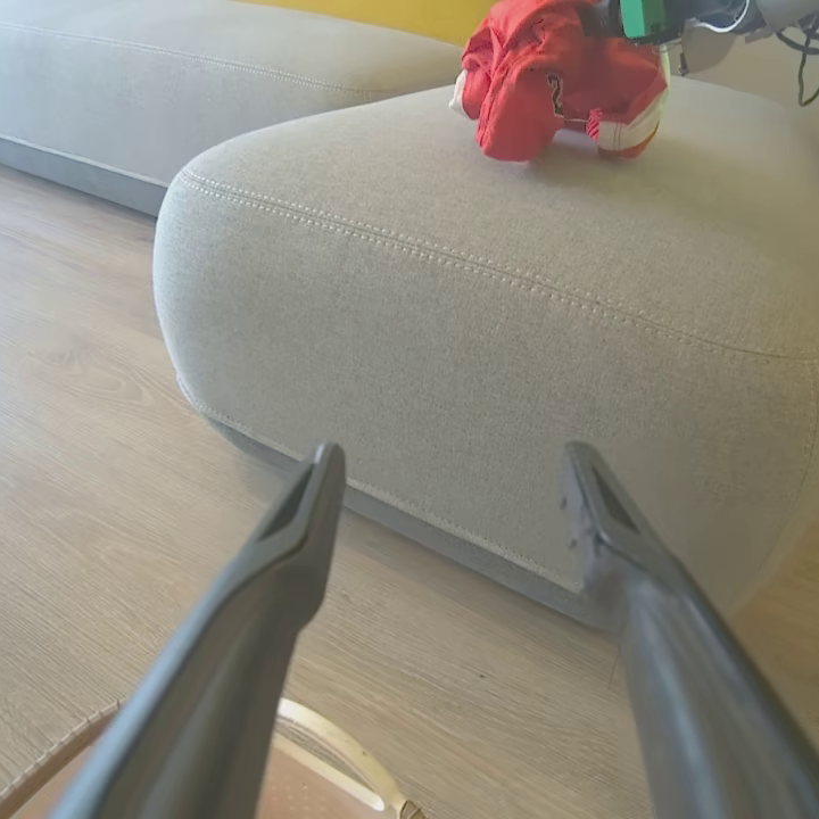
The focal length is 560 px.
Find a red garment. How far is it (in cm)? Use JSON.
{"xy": [549, 77], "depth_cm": 38.8}
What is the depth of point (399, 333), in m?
0.396
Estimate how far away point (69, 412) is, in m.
0.672
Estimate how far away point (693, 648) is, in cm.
6.5
